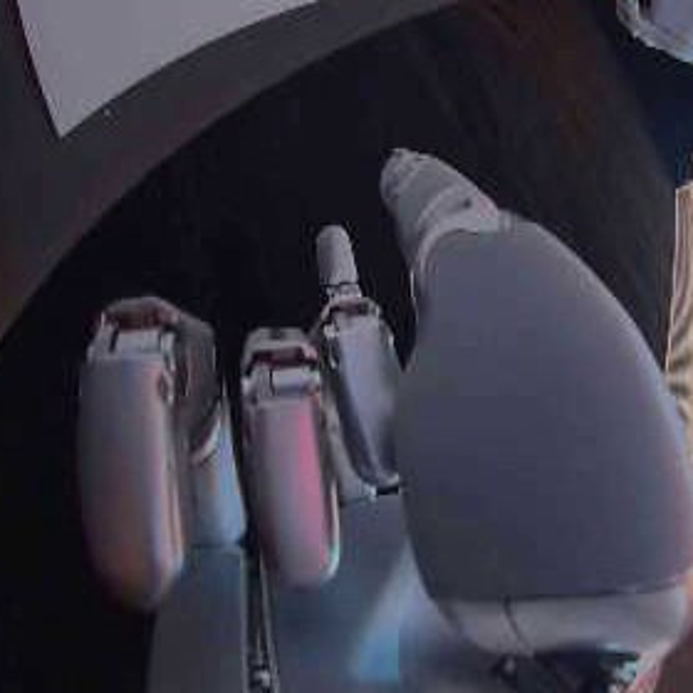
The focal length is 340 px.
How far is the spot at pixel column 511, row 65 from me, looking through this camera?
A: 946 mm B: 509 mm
A

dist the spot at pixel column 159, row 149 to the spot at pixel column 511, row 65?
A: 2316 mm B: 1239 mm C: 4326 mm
B

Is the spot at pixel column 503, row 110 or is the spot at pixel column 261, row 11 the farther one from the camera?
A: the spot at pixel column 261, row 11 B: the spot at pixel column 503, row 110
B

